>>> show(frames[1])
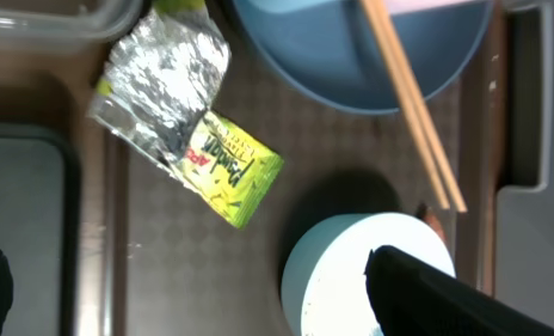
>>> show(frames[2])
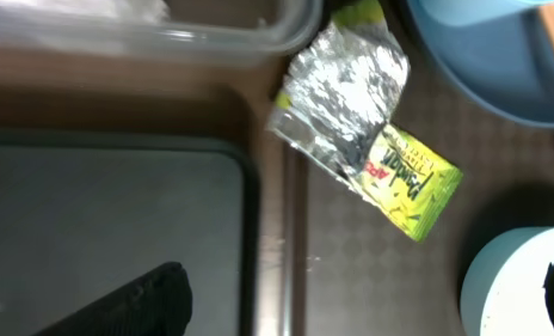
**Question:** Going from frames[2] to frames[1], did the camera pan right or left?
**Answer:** Right

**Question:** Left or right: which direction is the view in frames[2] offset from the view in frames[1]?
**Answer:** Left

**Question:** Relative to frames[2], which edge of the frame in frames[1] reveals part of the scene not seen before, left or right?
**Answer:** Right

